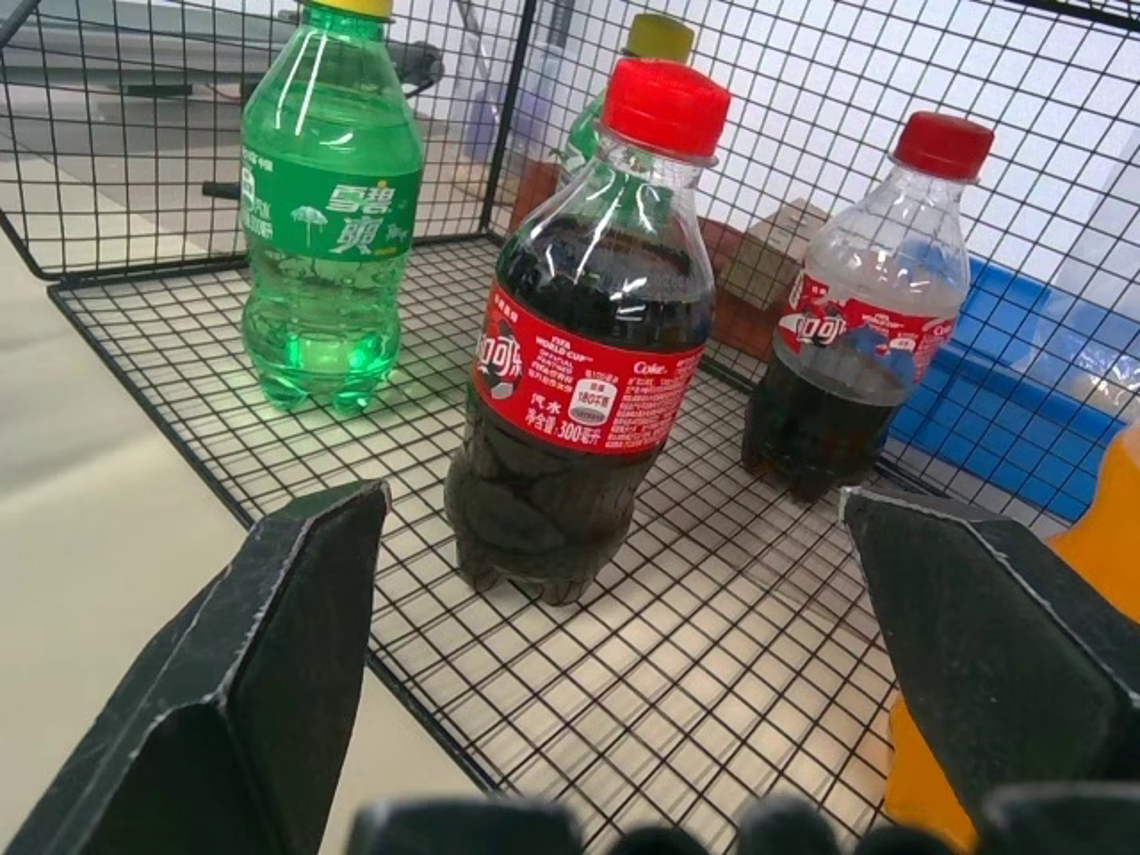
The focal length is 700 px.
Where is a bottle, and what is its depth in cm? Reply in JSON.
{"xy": [599, 307], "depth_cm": 17.8}
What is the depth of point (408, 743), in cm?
18.3
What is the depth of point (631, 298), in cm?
17.9
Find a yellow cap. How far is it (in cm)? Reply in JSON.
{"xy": [659, 36], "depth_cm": 31.4}
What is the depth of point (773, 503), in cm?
31.3
